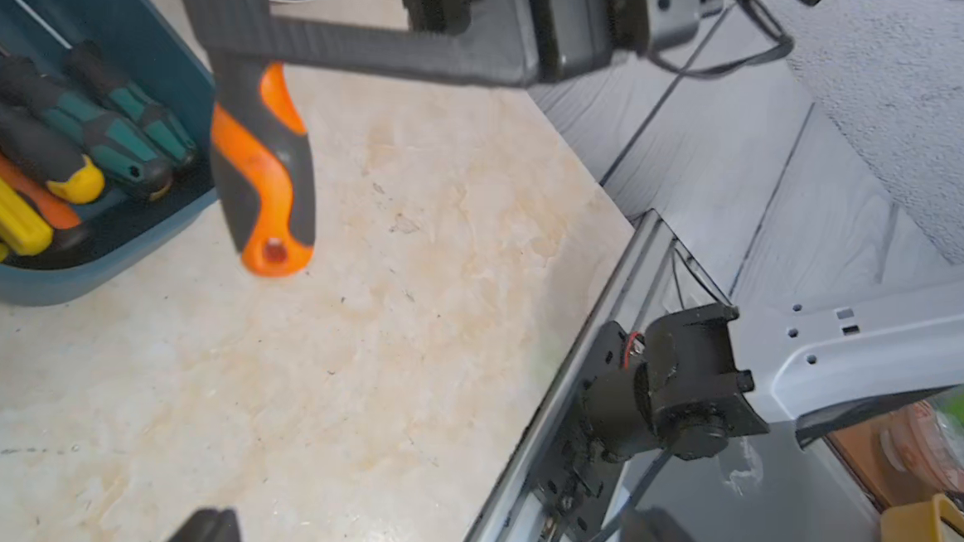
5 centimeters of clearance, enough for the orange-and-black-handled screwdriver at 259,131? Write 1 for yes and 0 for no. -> 1
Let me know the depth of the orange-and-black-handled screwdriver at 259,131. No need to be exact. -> 13 centimeters
